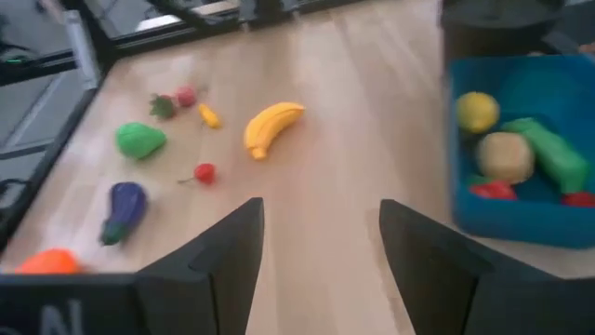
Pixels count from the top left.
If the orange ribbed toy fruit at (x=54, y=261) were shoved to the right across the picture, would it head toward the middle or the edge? The middle.
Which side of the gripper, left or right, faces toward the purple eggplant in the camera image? Left.
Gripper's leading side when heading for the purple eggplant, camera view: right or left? Left.
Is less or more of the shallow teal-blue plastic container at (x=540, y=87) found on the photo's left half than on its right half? Less.
